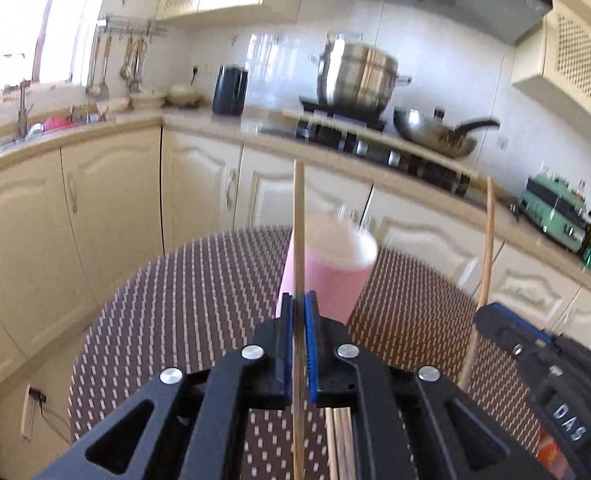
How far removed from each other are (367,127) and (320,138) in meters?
0.174

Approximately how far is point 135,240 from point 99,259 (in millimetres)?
191

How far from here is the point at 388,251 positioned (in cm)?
46.6

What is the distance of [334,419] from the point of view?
18.7 centimetres

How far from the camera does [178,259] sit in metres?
0.329

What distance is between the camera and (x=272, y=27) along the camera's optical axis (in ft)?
3.413

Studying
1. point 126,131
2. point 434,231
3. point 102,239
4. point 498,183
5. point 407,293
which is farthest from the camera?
point 498,183

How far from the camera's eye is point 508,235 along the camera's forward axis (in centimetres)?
52.4

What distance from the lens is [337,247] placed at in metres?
0.262

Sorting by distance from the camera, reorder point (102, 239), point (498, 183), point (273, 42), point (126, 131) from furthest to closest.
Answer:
point (273, 42) > point (498, 183) > point (102, 239) > point (126, 131)

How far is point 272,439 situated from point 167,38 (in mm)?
1794

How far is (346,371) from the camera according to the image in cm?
7.3

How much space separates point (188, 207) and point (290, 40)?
97.2 centimetres

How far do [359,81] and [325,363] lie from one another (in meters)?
0.863

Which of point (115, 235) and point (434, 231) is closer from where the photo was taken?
point (434, 231)

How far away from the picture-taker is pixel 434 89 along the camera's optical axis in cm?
89.0

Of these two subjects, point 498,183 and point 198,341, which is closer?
point 198,341

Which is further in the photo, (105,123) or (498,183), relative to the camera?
(498,183)

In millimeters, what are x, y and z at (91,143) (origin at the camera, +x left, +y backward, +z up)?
(653, -600, 302)

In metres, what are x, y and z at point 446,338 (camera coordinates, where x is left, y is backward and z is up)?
(-0.202, -0.292, -0.134)

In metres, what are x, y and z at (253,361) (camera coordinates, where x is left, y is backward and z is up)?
(0.013, -0.073, -0.037)

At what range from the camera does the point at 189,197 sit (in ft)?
3.115

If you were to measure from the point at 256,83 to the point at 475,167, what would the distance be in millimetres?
1199
